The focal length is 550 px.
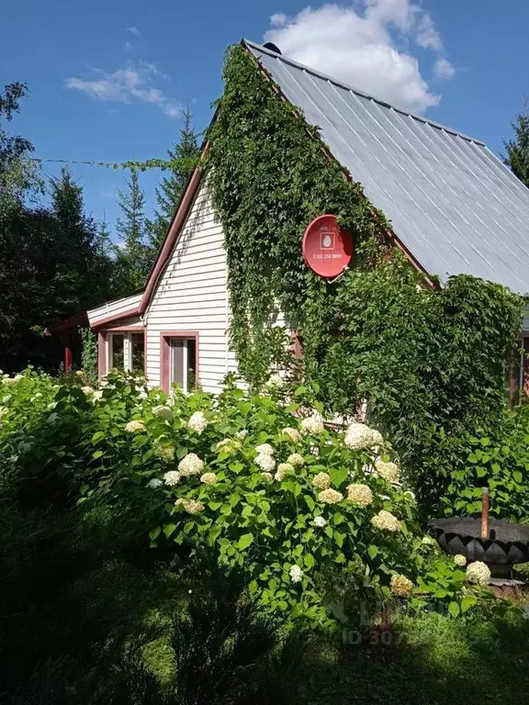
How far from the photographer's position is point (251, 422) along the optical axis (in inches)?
182

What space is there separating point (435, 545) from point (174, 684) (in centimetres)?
351

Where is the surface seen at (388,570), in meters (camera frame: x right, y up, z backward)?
(0.84, -1.47, -3.69)

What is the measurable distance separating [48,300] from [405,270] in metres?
18.1

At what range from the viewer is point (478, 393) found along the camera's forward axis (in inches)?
241

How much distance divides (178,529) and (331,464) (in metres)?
1.20

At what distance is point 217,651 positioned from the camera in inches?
51.4

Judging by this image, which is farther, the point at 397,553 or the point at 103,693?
the point at 397,553

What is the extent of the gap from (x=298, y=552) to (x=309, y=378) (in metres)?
4.15

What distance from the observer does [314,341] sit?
7.55 meters

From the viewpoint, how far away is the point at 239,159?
9109 mm

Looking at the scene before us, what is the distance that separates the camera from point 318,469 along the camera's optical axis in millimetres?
3832

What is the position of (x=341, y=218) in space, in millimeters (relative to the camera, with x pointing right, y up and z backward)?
(1008, 1768, -7199)

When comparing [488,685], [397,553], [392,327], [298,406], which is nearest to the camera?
[488,685]

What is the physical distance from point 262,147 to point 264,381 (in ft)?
12.0

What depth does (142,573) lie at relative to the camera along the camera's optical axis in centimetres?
408

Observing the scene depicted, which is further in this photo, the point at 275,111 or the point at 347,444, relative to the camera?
the point at 275,111

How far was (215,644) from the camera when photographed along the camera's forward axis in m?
1.31

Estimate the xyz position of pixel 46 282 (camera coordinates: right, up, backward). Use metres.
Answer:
(-8.70, 2.80, -21.84)

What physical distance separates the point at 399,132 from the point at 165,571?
948 cm

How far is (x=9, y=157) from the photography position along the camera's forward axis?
2128cm

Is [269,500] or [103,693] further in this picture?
[269,500]

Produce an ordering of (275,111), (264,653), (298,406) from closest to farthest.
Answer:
(264,653) < (298,406) < (275,111)
